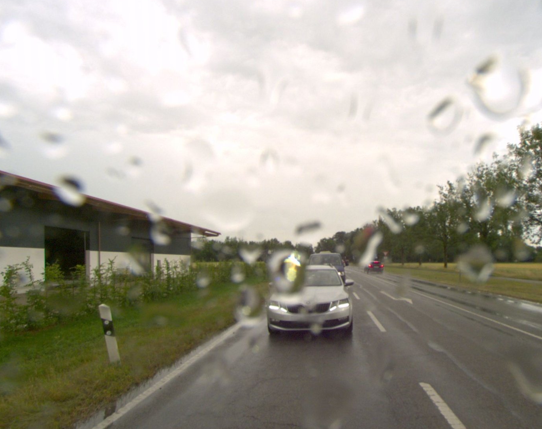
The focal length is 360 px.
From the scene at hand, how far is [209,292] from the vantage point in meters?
21.2

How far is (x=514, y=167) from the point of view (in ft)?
83.8

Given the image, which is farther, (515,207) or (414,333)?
(515,207)

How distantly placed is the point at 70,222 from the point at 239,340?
34353 millimetres

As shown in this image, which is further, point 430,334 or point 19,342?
point 19,342

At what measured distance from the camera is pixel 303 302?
6.95m

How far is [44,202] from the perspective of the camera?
3409 centimetres

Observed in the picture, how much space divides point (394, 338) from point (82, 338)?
802 centimetres

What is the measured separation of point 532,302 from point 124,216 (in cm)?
4365

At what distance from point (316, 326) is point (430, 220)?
1914 inches

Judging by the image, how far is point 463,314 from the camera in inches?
371

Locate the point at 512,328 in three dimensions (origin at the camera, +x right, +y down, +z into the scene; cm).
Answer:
(557, 258, 729)

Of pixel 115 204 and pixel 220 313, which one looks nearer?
pixel 220 313

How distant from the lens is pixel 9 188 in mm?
30855

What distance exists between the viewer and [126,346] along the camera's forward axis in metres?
8.20

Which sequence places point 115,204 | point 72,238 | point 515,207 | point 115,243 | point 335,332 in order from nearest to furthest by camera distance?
point 335,332
point 515,207
point 115,204
point 115,243
point 72,238

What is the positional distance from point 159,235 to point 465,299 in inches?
1883

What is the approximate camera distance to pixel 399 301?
1259 cm

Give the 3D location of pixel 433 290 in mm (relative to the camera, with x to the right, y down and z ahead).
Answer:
(8359, 3836, 17096)

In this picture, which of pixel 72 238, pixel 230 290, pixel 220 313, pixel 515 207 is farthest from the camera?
pixel 72 238

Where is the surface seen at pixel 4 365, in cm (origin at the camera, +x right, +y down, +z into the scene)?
(-519, 302, 764)

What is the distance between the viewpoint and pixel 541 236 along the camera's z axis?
1050 inches

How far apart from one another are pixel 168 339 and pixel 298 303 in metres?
2.97
